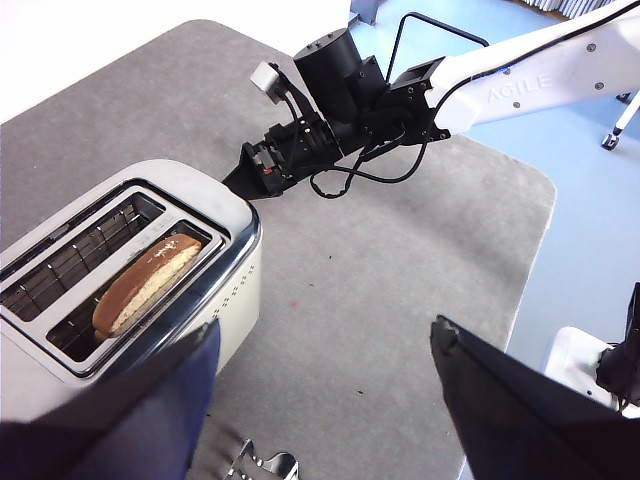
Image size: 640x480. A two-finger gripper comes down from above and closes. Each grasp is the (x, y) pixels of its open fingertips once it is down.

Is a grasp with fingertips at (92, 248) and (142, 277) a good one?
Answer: No

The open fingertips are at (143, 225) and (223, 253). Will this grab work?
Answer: No

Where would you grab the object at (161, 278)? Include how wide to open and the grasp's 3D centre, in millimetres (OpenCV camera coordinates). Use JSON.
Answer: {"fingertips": [[125, 267], [175, 299]], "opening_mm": 51, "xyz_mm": [-139, 34, 356]}

